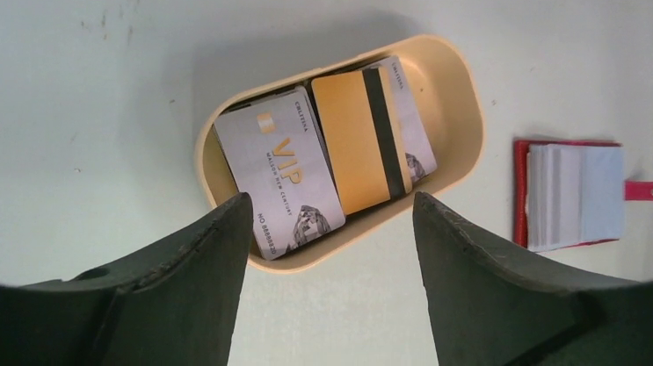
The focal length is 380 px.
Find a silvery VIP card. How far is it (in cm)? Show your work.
Pixel: (282, 175)
Opposite edges: (256, 102), (303, 245)
Size in pixels = √((303 − 256)² + (245 − 102)²) = 151 px
Actual size ≈ 8.7 cm
Distance = focal length × actual size / size in pixels = 380 × 8.7 / 151 = 21.9 cm
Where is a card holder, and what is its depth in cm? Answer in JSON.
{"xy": [572, 195], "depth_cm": 35.1}
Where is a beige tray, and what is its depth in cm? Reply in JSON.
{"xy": [464, 111], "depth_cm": 27.3}
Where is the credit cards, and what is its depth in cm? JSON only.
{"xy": [361, 142], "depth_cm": 24.0}
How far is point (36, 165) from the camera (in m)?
0.192
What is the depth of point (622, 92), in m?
0.411
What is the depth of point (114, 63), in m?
0.207
